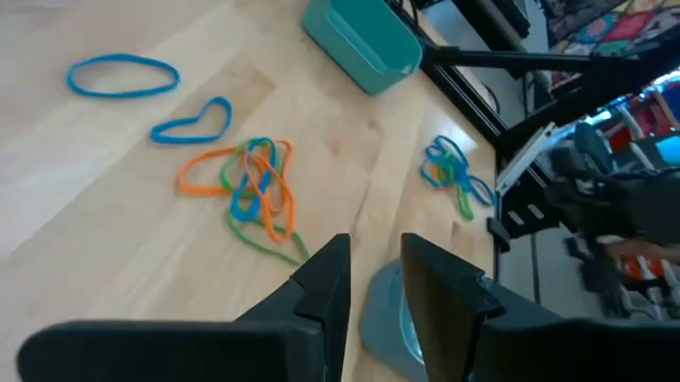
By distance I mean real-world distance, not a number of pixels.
Straight-line distance, the spot at x=514, y=223 to the spot at x=312, y=283: 30.7 inches.
The scene depth at the spot at x=574, y=91 is 21.5 inches.
The z-distance from the camera to the spot at x=265, y=162 is 11.8 inches.
Straight-line distance, the spot at x=350, y=32 to the spot at x=265, y=162: 10.8 inches.
